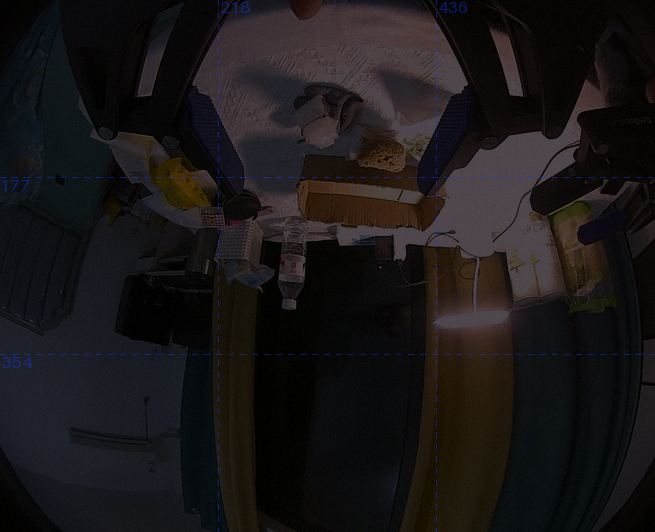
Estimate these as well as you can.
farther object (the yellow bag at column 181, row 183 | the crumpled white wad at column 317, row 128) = yellow bag
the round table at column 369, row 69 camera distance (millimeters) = 252
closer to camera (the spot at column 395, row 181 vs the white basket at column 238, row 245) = spot at column 395, row 181
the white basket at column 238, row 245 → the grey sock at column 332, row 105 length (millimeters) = 420
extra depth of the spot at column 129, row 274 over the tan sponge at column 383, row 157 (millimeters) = 1111
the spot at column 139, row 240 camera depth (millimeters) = 1683
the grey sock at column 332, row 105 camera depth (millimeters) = 301
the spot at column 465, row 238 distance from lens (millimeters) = 579
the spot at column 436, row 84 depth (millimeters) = 257
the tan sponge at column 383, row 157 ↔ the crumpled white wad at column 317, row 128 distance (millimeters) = 104
